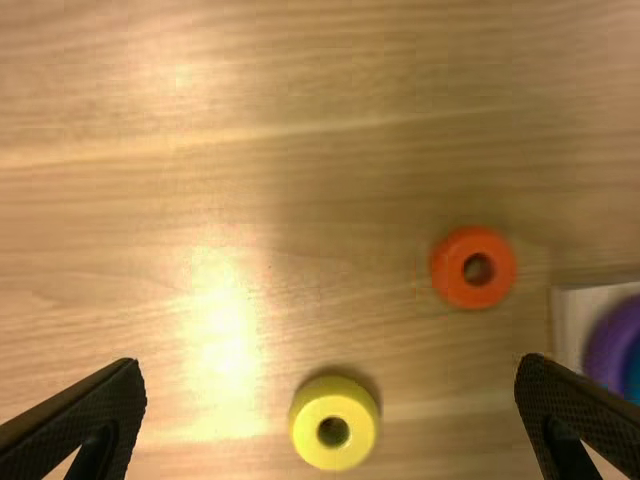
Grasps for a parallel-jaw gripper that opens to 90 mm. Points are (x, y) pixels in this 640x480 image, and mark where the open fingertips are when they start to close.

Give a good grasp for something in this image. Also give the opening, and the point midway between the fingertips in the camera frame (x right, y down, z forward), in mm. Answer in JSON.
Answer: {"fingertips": [[439, 317], [491, 209]], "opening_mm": 64, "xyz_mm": [76, 14, 209]}

